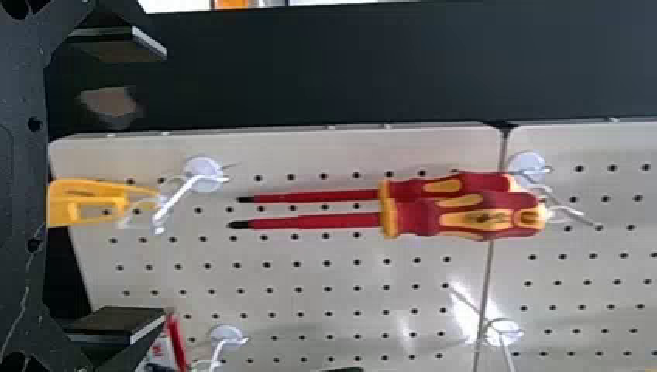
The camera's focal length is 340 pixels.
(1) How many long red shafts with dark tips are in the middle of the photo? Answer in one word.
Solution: Two
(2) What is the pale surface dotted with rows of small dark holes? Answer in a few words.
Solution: A pegboard panel
(3) Which is closest to the camera between the hook @ (535, 171) and point (426, 349)?
Solution: the hook @ (535, 171)
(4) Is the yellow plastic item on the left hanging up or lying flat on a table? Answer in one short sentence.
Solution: It is hanging up on a hook.
(5) How far from the camera would you say point (206, 161) is? (Unit: m)
Solution: 0.292 meters
(6) At what distance from the camera does point (217, 169) appear? (Unit: m)
Solution: 0.294 meters
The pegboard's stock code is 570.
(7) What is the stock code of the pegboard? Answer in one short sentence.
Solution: The pegboard's stock code is 570.
